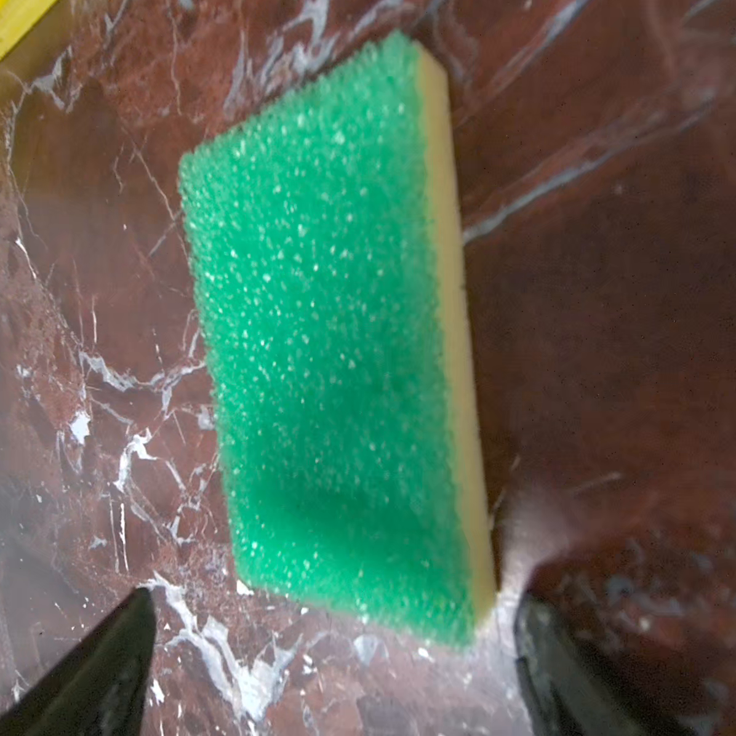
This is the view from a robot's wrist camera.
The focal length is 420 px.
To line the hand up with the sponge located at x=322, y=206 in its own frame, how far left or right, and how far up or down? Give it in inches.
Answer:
Left by 0.1 in, up by 3.0 in
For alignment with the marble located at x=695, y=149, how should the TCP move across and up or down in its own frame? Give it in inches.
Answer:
Right by 2.5 in, up by 3.4 in
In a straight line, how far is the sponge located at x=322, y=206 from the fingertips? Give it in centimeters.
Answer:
Around 8.4 cm
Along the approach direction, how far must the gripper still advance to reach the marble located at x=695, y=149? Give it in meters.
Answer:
Around 0.018 m
